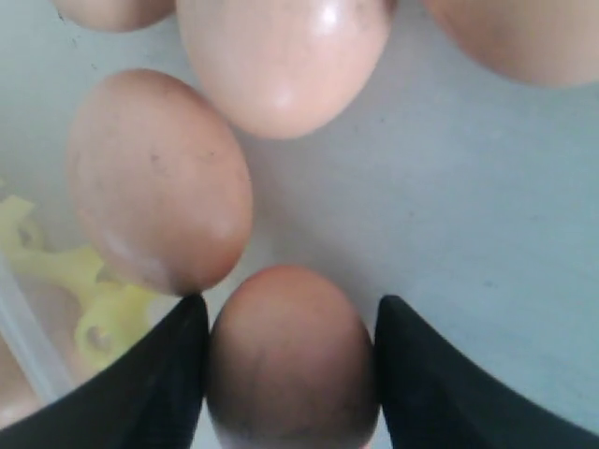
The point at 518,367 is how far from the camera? 0.111 m
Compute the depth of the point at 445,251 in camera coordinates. 0.112 m
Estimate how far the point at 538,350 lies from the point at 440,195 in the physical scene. 0.042 m
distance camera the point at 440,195 0.109 m
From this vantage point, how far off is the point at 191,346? 0.098 m
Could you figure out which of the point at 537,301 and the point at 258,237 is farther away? the point at 258,237
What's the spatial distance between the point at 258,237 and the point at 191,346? 0.043 m
